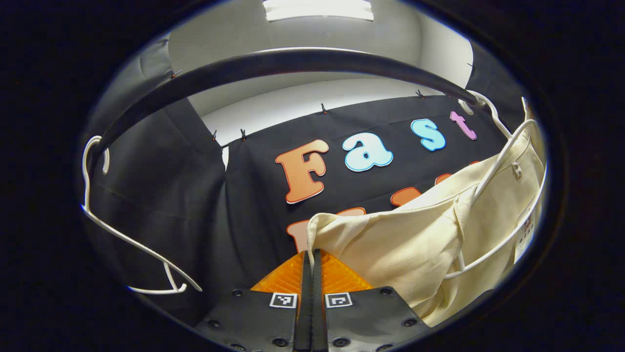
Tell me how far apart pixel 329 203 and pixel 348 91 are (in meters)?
1.608

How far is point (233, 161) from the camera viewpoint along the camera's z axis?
934 mm

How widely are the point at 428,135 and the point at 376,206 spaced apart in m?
0.518

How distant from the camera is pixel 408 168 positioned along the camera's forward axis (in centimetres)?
60.2

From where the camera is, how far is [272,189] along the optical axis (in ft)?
2.498

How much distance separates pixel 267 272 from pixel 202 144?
32.85 inches

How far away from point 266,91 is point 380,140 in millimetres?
1771

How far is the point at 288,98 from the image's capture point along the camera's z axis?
156.7 cm

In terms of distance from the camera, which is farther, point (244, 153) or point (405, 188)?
point (244, 153)

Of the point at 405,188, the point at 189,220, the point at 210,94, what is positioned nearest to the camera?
the point at 189,220

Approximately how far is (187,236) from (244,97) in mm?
1998

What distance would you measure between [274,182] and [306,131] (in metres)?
0.384

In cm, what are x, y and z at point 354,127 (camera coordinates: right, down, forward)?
(22.8, -30.8, 78.8)

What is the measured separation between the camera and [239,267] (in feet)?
1.784

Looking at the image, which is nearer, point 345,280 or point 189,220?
point 345,280

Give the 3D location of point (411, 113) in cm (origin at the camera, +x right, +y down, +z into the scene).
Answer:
(60.6, -44.9, 73.7)

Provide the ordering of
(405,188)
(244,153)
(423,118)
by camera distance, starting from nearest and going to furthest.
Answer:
(405,188) < (423,118) < (244,153)

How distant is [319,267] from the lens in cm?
10.2

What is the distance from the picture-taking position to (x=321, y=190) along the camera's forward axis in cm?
68.6

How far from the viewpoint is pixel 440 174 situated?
540 millimetres

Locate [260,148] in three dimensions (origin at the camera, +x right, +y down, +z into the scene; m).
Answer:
(-0.319, -0.207, 0.912)

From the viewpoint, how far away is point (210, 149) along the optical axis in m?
0.808

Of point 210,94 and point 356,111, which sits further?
point 210,94
